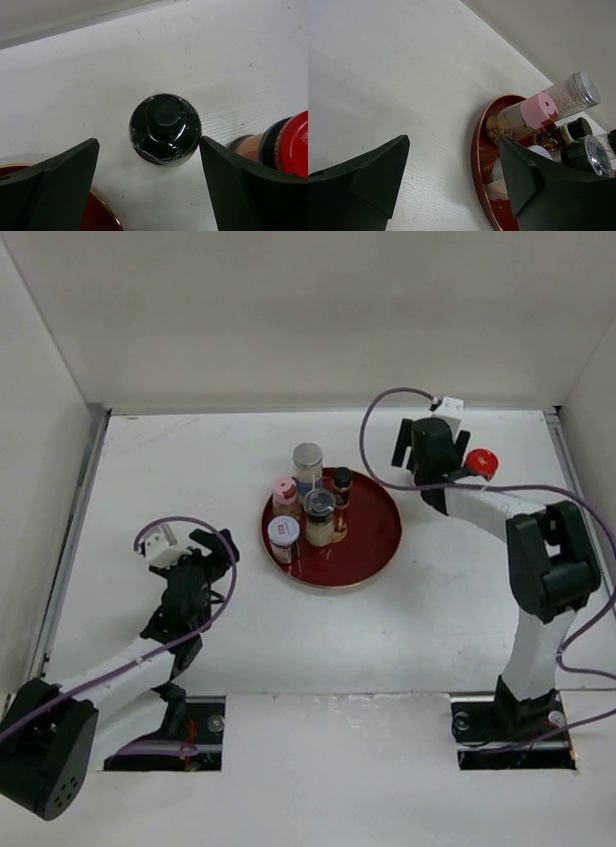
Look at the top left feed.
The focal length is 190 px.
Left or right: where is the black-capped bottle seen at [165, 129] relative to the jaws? right
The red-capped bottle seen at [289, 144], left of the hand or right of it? right
